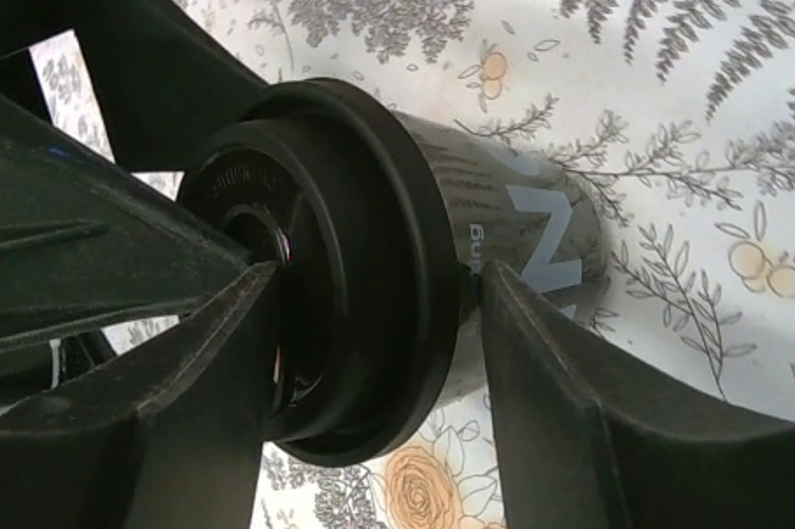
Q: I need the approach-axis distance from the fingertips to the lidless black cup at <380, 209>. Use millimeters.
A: Around 6 millimetres.
